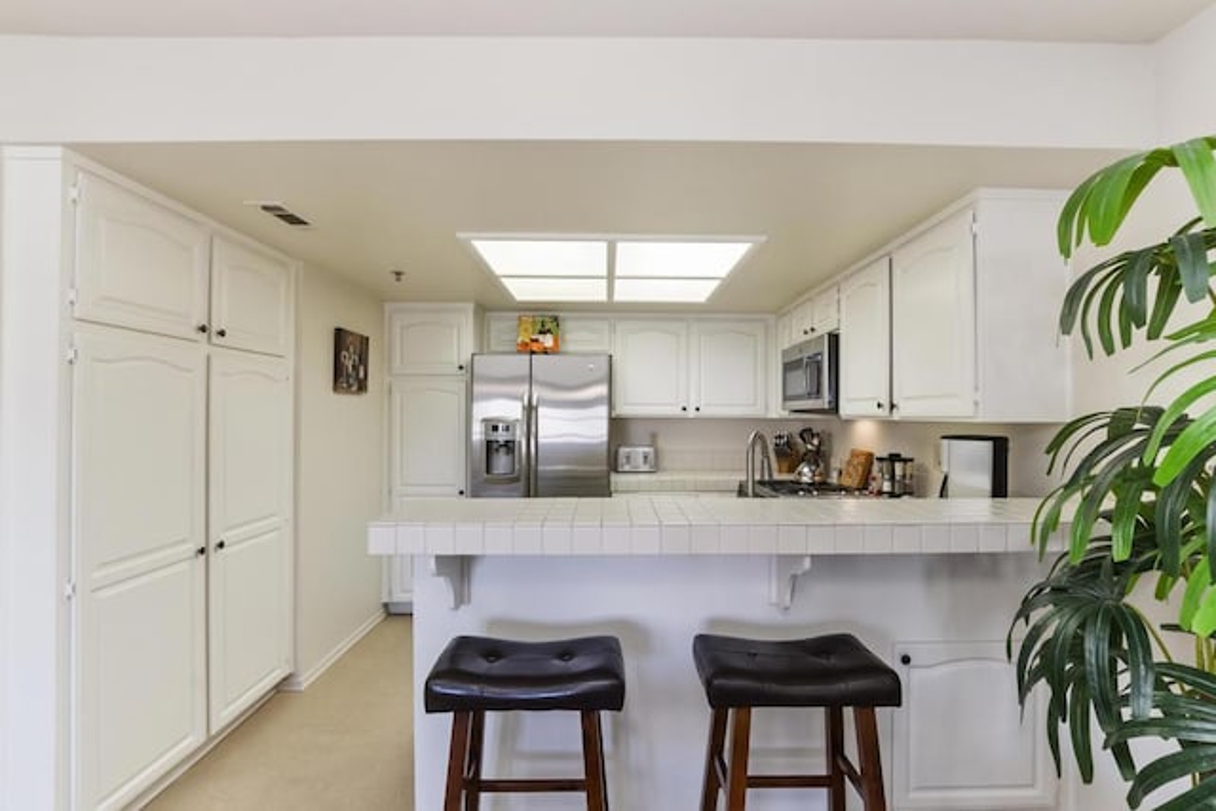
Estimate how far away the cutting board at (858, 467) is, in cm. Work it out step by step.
Opposite edges: (862, 449), (851, 490)
True size ≈ 25.6 cm
Size in the image = sqrt((862 - 851)^2 + (490 - 449)^2) = 42 px
Focal length ≈ 590 px
Distance = focal length * true size / size in the image = 590 * 25.6 / 42 = 359.6 cm
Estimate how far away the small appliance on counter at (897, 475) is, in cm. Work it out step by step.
Opposite edges: (894, 453), (894, 497)
True size ≈ 22.1 cm
Size in the image = 497 - 453 = 44 px
Distance = focal length * true size / size in the image = 590 * 22.1 / 44 = 296.3 cm
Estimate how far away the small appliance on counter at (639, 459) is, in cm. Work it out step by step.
Opposite edges: (615, 459), (657, 459)
True size ≈ 31.3 cm
Size in the image = 657 - 615 = 42 px
Distance = focal length * true size / size in the image = 590 * 31.3 / 42 = 439.7 cm
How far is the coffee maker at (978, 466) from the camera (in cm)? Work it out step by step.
Opposite edges: (941, 466), (1008, 466)
True size ≈ 25.7 cm
Size in the image = 1008 - 941 = 67 px
Distance = focal length * true size / size in the image = 590 * 25.7 / 67 = 226.3 cm
